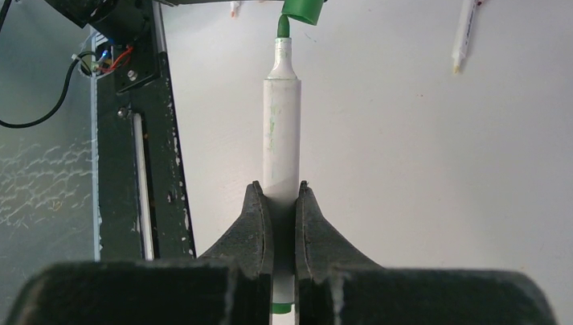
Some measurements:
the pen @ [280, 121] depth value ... 11.6 centimetres.
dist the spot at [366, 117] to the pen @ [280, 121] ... 25.9 centimetres.
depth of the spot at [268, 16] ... 44.6 centimetres.
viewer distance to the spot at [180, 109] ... 44.6 centimetres.
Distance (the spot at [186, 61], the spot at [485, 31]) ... 36.1 centimetres.
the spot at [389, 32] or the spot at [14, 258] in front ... The spot at [389, 32].
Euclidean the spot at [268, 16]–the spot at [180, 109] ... 16.5 centimetres.
